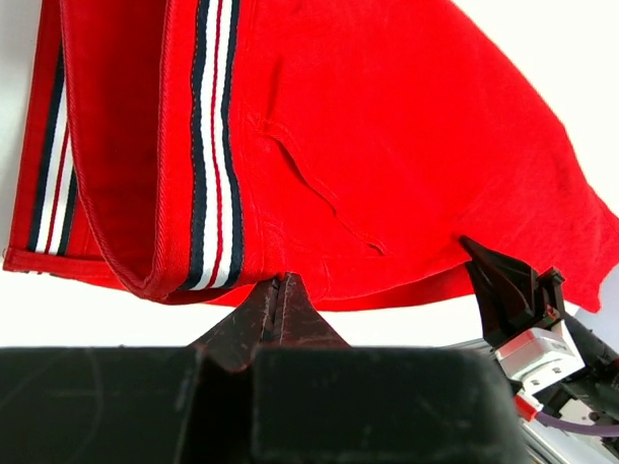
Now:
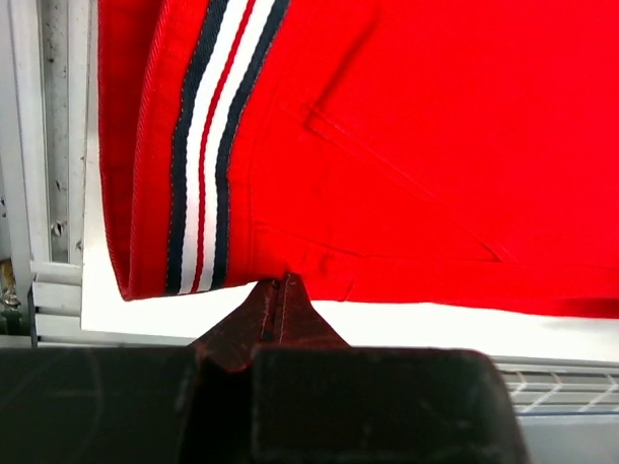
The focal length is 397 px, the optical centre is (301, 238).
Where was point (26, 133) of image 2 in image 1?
out of view
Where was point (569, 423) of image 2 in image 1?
hidden
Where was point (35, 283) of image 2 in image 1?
out of view
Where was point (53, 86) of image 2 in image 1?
out of view
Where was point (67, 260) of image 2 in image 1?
out of view
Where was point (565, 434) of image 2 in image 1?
hidden
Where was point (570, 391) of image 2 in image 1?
hidden
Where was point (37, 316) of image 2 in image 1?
out of view
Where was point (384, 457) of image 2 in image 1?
on the gripper
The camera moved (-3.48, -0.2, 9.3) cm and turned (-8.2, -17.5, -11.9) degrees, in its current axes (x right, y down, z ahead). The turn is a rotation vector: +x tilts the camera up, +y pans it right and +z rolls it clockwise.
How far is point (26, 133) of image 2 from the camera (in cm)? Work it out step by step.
Same point in image 1: out of view, so can't triangulate
Estimated depth: about 17.6 cm
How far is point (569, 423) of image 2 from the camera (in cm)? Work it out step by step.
Same point in image 1: hidden, so can't triangulate
Estimated depth: about 53.5 cm
